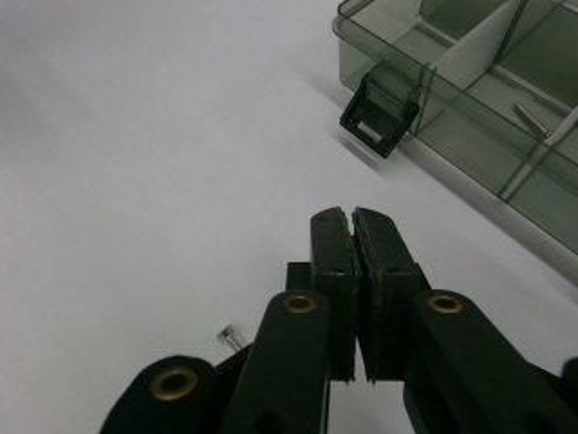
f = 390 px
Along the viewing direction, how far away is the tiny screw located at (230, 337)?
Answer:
145mm
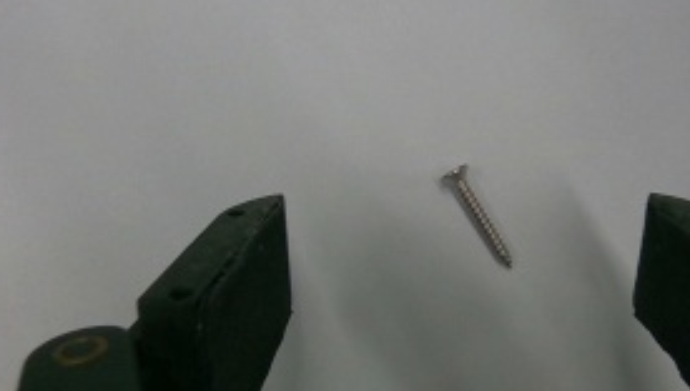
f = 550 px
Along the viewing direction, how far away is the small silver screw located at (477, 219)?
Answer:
116mm
